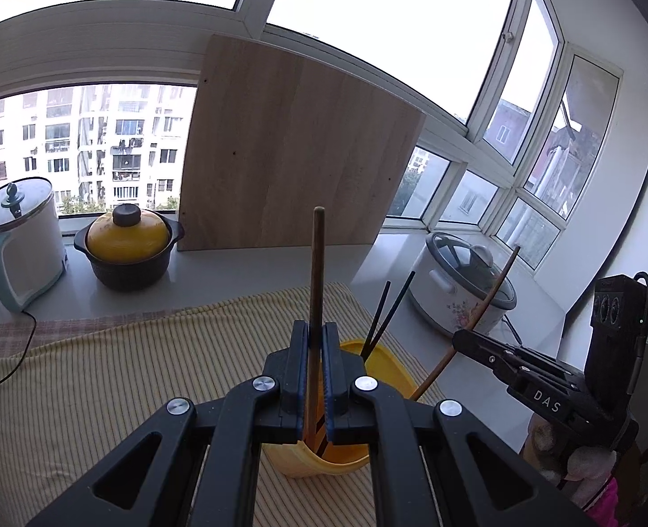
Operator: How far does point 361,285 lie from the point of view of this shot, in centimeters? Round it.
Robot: Close to 63 centimeters.
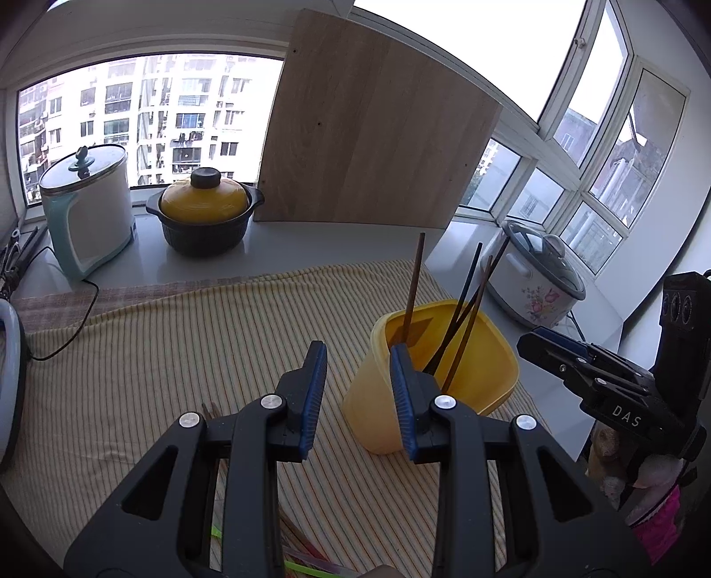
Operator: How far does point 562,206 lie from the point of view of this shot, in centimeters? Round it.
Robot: Close to 134 centimeters.
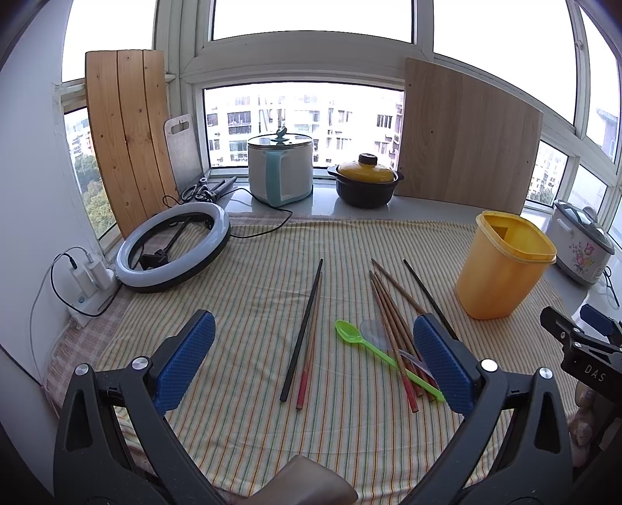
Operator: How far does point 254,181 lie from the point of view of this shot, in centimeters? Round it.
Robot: Close to 56 centimeters.
